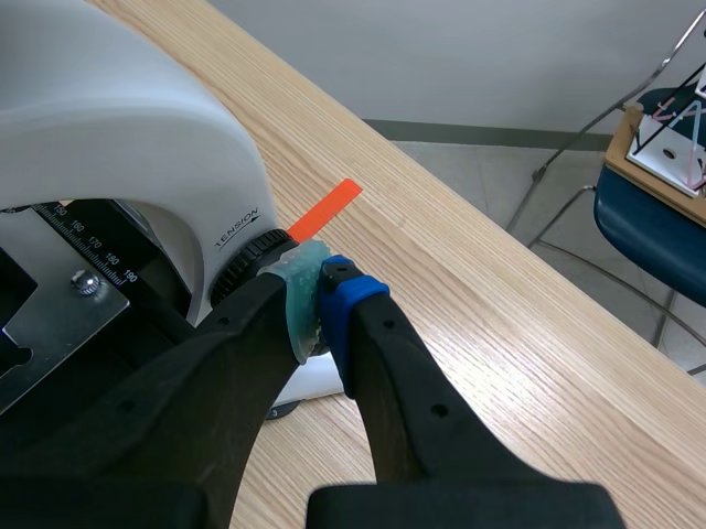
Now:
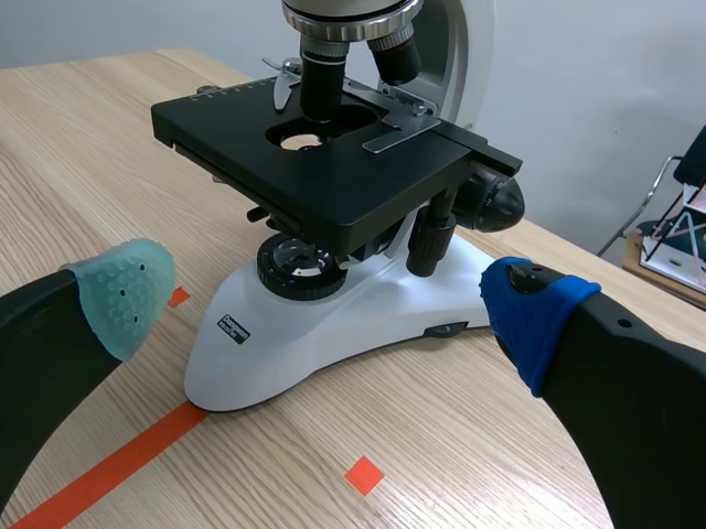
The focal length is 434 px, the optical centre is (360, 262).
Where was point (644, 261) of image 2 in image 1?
[632, 154]
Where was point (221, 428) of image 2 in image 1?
out of view
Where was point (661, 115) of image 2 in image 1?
out of view
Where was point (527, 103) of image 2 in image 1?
out of view
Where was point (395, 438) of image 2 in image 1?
out of view
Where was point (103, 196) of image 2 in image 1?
out of view
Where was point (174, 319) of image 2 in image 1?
out of view
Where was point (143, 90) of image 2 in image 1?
out of view
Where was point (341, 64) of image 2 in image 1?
out of view
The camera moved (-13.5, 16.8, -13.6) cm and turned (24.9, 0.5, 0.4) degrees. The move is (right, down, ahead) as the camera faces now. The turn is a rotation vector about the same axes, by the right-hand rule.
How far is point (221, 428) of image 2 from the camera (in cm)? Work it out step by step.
Match in image 1: out of view, so can't triangulate
Estimated depth: about 29.0 cm
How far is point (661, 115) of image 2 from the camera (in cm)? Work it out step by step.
Match in image 1: out of view, so can't triangulate
Estimated depth: about 121.0 cm
